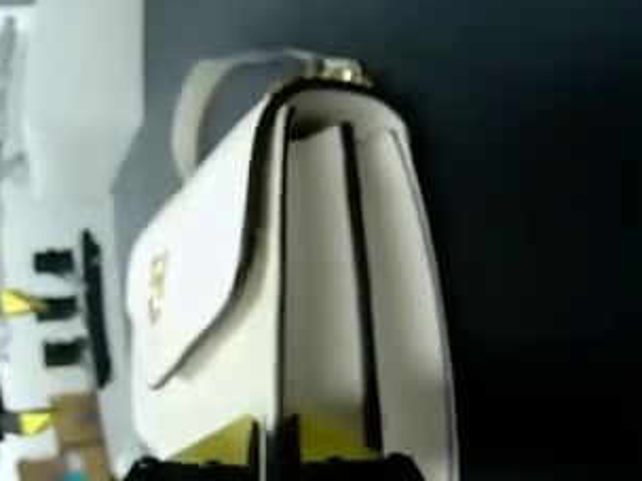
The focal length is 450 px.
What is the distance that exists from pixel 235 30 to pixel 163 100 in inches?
6.96

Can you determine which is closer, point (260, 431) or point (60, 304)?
point (260, 431)

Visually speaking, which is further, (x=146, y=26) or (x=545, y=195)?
(x=146, y=26)

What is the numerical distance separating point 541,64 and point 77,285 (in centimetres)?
203.0

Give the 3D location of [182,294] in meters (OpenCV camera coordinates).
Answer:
(-0.048, 0.019, 0.150)

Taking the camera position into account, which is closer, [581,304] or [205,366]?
[581,304]

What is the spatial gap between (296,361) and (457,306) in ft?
0.16

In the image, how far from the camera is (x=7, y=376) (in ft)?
6.54

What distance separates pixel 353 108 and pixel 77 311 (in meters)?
2.01

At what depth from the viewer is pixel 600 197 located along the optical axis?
0.283ft

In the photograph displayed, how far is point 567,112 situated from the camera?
3.61 inches

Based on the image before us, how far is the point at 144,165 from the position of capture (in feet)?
1.54

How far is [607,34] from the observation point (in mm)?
79

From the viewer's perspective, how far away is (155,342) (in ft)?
0.56

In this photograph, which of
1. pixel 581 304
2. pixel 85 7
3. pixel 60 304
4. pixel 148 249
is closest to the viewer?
pixel 581 304

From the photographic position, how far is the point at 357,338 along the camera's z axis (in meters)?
0.12

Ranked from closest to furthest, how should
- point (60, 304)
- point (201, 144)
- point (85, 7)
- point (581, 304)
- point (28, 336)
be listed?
1. point (581, 304)
2. point (201, 144)
3. point (85, 7)
4. point (60, 304)
5. point (28, 336)

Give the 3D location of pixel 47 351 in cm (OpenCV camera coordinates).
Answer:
(-139.2, 57.6, 194.7)

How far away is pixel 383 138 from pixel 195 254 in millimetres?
71

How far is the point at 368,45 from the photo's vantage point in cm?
15.0

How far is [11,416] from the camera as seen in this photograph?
28.9cm

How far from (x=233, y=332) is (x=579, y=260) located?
9.6cm

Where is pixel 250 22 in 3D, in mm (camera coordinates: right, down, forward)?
(-38, -124, 231)
